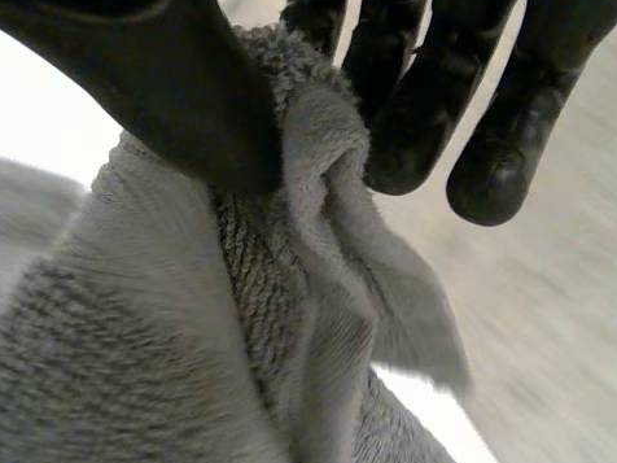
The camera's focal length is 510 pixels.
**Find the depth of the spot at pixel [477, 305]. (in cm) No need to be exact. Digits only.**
59

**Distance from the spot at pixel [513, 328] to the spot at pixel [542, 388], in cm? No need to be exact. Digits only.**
7

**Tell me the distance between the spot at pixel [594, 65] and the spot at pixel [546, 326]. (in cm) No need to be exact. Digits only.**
29

